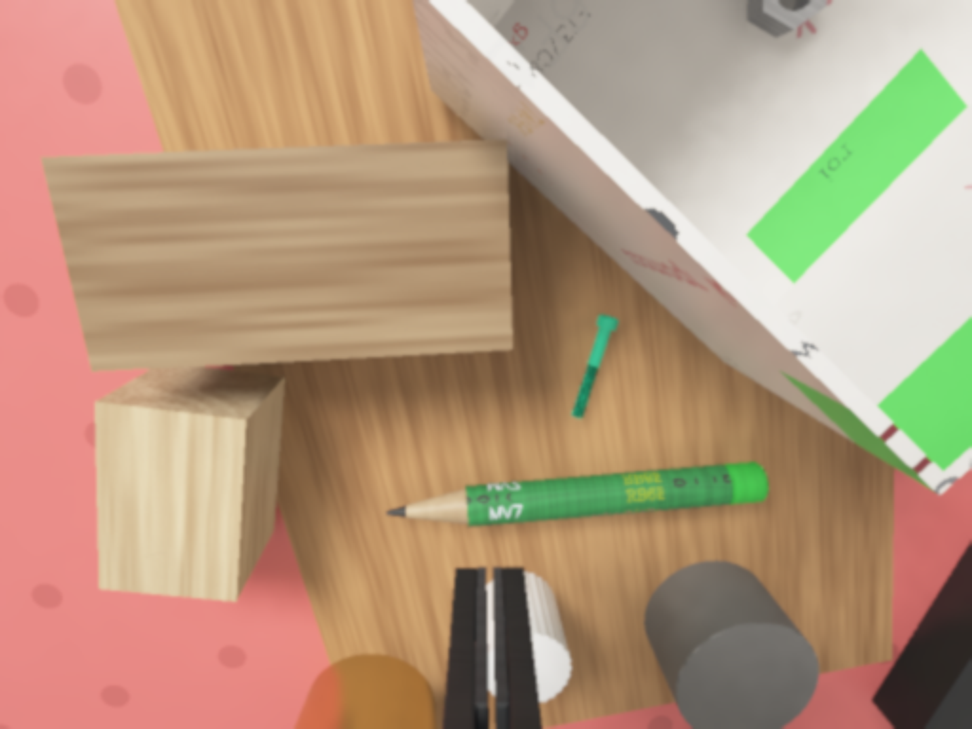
gripper tip distance to the surface at (412, 261): 7.3 cm
gripper line to the cylinder, vertical (wrist cam): Down 5.4 cm
left or right from the jaws to the block at (186, 481): Left
vertical aim offset for the block at (285, 253), gripper frame: Up 6.3 cm
the bolt sideways correction: Right 3.2 cm
claw tip to the marker distance: 8.0 cm
lateral correction for the cylinder: Right 7.2 cm
fingertip advance needed to reach the block at (285, 253): 3.5 cm
